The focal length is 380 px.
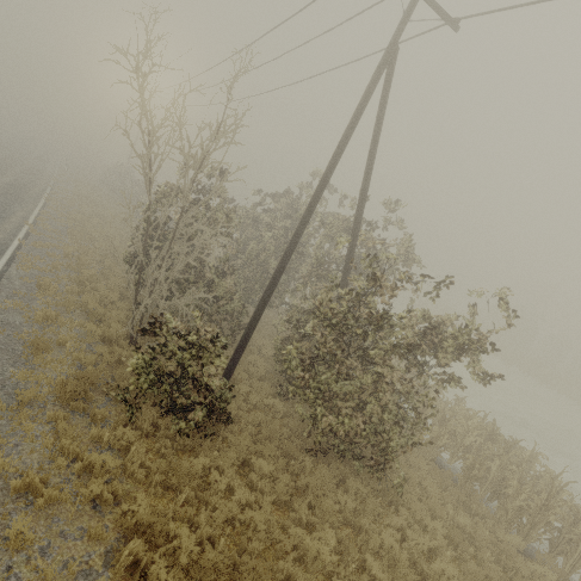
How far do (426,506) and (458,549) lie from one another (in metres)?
1.13

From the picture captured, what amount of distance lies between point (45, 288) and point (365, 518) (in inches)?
470

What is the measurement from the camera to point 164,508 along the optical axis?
671cm

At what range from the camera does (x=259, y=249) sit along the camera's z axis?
18.3 meters

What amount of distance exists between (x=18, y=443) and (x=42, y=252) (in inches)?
467

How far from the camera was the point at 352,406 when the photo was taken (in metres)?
8.74

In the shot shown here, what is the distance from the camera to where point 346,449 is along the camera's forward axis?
930 centimetres

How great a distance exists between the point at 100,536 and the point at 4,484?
177cm

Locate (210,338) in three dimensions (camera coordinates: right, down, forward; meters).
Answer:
(-1.88, 1.11, 8.77)

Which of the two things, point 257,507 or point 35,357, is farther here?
point 35,357

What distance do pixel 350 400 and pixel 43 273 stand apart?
12.3 meters

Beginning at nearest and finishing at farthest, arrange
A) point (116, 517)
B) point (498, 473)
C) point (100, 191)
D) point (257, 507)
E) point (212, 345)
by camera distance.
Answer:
point (116, 517), point (257, 507), point (212, 345), point (498, 473), point (100, 191)

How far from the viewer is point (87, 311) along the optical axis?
1255 centimetres

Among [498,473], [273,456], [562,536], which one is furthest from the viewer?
[498,473]

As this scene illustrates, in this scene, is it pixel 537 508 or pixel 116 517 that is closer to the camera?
pixel 116 517

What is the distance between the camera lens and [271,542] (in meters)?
7.22

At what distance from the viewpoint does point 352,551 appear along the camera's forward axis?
24.2 feet

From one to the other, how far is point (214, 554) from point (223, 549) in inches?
33.3

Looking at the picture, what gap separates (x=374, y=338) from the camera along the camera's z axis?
8209mm

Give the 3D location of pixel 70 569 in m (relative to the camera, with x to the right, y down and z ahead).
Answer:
(-3.03, 3.84, 5.09)

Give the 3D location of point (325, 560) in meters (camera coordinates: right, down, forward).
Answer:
(0.65, 5.22, 7.44)

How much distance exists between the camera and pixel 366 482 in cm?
992

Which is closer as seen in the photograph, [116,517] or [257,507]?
[116,517]
